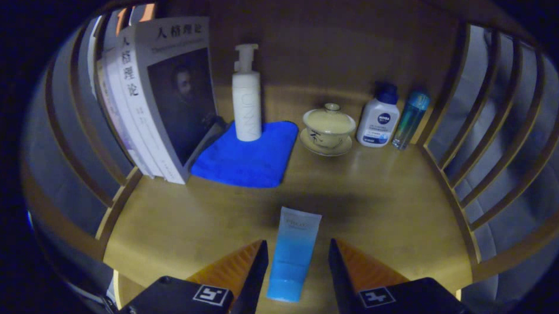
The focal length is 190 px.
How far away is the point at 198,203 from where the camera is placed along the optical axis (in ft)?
0.748

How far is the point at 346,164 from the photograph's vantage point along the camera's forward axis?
28.5cm

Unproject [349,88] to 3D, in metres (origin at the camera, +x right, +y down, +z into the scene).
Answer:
(0.111, -0.131, 0.279)

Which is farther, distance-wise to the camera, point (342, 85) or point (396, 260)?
point (342, 85)

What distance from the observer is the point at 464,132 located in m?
0.184

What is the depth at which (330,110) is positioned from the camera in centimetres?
27.1

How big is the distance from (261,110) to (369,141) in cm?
20.4

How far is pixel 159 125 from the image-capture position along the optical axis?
0.193 m

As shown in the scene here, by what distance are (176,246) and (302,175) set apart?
20.3 cm

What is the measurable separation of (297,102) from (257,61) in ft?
0.355

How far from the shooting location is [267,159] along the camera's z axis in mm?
267

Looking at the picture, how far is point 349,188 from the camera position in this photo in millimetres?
246

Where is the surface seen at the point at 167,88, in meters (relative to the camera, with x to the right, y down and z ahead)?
(-0.142, -0.099, 0.190)

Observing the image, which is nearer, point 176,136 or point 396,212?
point 396,212

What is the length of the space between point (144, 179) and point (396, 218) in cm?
38.9

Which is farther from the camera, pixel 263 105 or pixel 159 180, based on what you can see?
pixel 263 105

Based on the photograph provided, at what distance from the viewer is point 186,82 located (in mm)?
229
